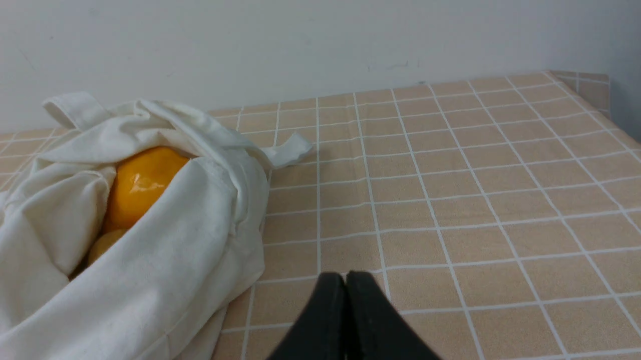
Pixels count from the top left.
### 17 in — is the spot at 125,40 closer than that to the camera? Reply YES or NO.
NO

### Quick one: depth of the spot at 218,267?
233 mm

